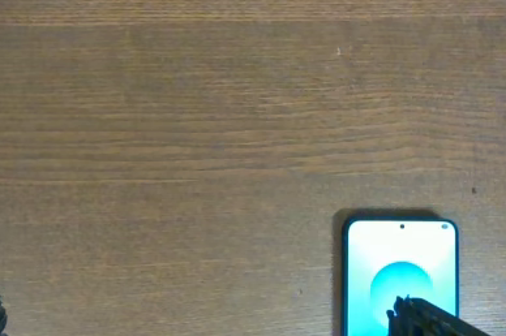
the phone distance (gripper tips) ... 224 mm.
